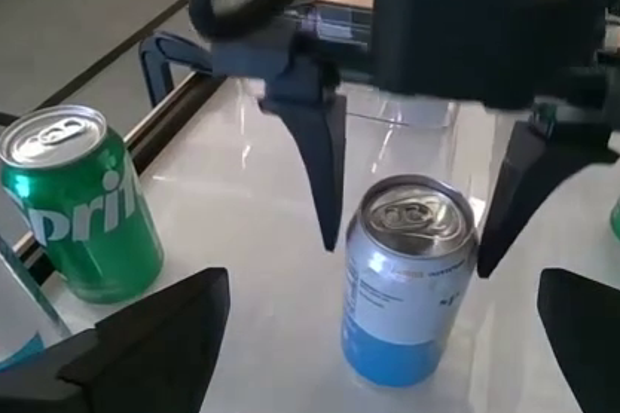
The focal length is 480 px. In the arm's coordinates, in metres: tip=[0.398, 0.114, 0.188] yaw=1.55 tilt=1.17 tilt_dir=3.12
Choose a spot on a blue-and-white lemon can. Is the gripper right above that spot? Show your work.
Blue-and-white lemon can: pixel (409, 300)
Where the gripper would land: below the picture
Offset right in the picture: about 0.019 m
Offset up in the picture: about 0.065 m
Picture right, in the arm's axes = (cos(yaw), sin(yaw)) = (cos(1.55), sin(1.55)) = (0.021, 1.000)
Picture up, in the arm's axes = (-sin(yaw), cos(yaw)) = (-1.000, 0.021)
Move = offset right * picture right + offset up * picture up = 0.019 * (0.021, 1.000) + 0.065 * (-1.000, 0.021) = (-0.065, 0.020) m
Target = tip + move = (0.398, 0.114) + (-0.065, 0.020) = (0.333, 0.134) m
Length of the move = sqrt((-0.065)^2 + 0.020^2) = 0.068 m
Lined up (within 0.02 m)? 0.068 >= 0.02, so no
